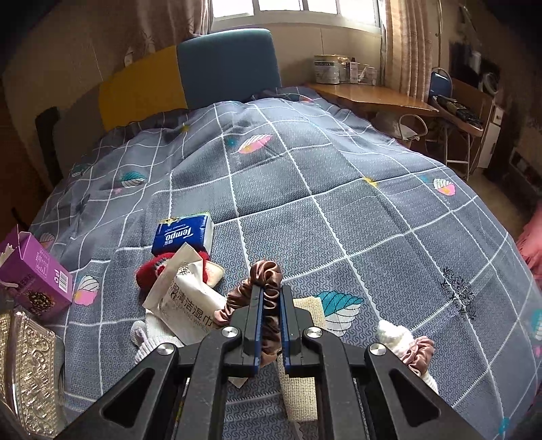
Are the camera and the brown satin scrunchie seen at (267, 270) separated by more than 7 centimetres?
Yes.
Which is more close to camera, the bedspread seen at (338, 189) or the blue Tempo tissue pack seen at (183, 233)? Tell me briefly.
Closer: the blue Tempo tissue pack
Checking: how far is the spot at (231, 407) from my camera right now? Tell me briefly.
Roughly 13.1 centimetres from the viewpoint.
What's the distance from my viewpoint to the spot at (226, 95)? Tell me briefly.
Close to 64.5 centimetres.
